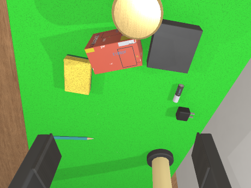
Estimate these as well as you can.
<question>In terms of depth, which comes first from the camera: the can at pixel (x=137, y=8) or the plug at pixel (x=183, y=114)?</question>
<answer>can</answer>
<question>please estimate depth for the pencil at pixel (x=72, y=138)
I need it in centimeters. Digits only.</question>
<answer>60.1</answer>
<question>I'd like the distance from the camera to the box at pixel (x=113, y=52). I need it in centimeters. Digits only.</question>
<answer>34.3</answer>
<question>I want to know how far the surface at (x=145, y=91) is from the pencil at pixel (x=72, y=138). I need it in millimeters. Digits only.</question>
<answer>280</answer>
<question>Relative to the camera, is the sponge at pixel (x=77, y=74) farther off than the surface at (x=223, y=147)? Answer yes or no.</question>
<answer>no</answer>
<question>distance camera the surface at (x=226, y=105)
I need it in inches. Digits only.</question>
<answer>38.8</answer>
